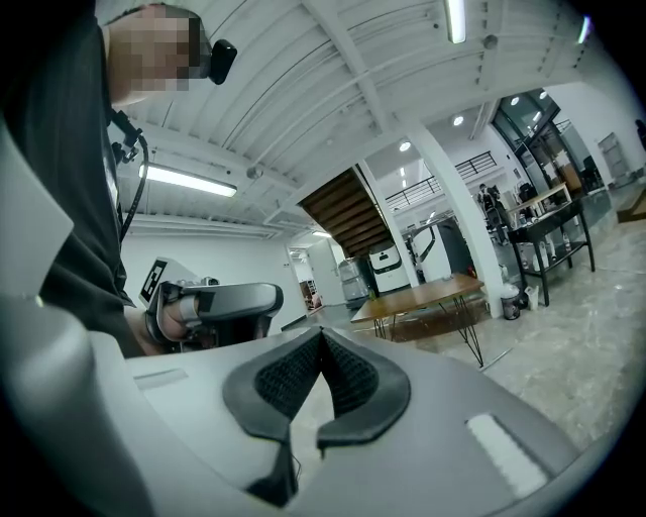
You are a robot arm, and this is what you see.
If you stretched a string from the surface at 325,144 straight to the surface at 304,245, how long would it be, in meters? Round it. 3.11 meters
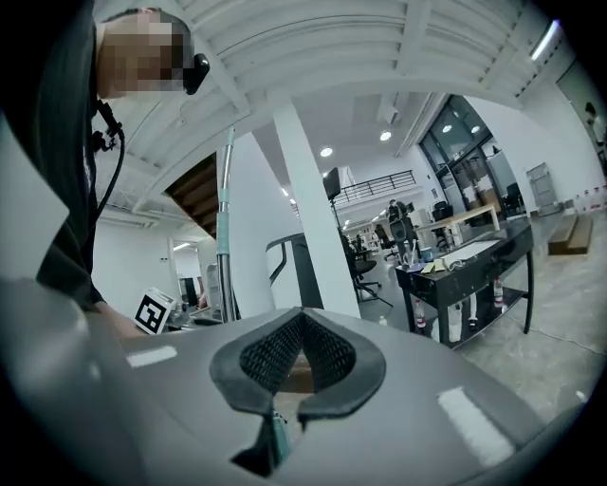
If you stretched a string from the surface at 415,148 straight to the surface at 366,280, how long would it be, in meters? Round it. 6.66 meters
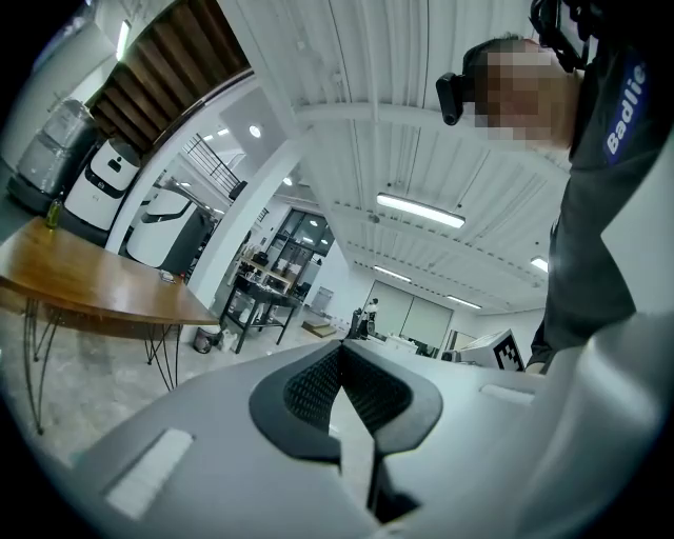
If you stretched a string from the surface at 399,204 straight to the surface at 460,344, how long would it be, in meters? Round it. 5.53 meters
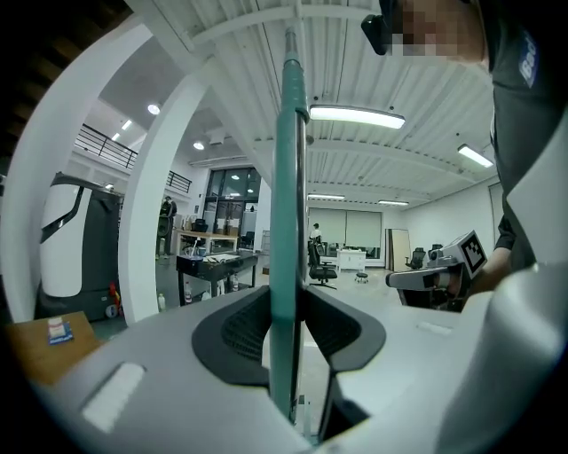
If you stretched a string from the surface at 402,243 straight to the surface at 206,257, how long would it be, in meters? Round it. 6.36 meters
